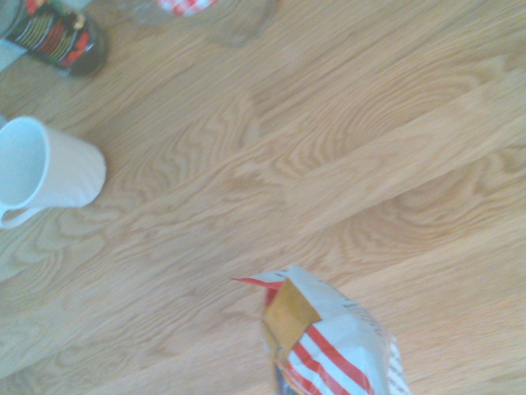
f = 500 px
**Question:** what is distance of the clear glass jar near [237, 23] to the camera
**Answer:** 435 mm

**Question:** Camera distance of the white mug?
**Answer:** 492 mm

